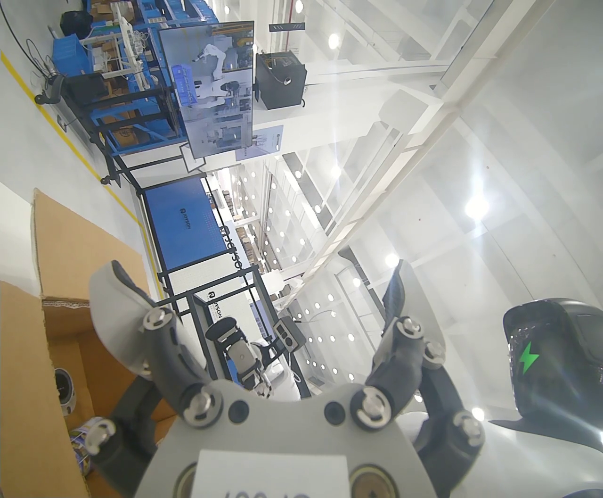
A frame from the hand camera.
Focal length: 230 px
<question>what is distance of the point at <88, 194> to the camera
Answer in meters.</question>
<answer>approximately 2.006 m</answer>
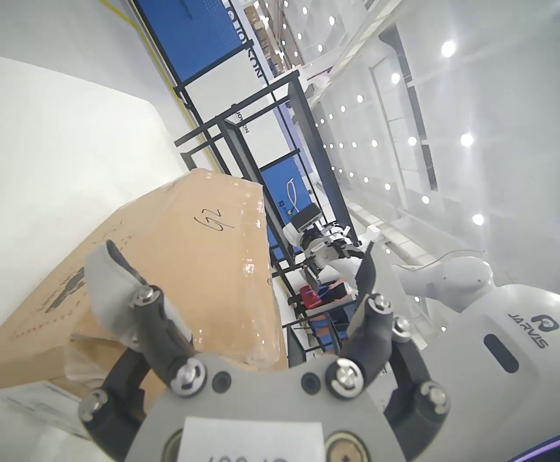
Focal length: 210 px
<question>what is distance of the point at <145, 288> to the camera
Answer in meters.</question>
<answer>approximately 0.080 m</answer>
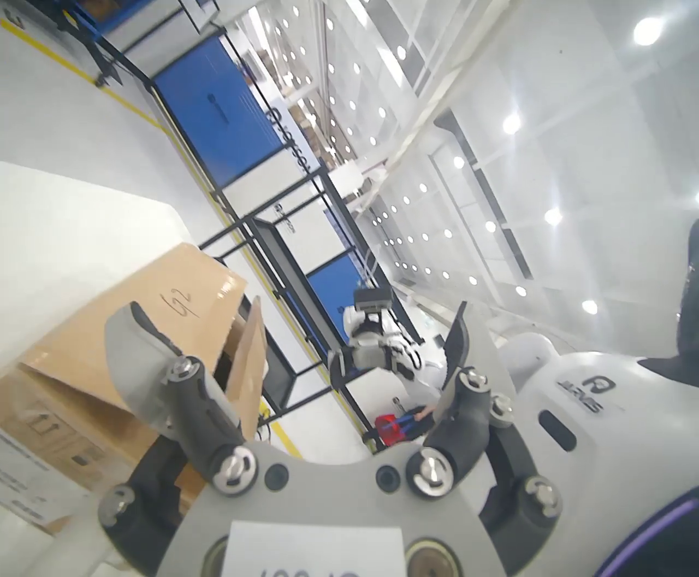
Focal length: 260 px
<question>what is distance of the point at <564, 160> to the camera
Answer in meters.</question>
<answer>approximately 3.572 m</answer>
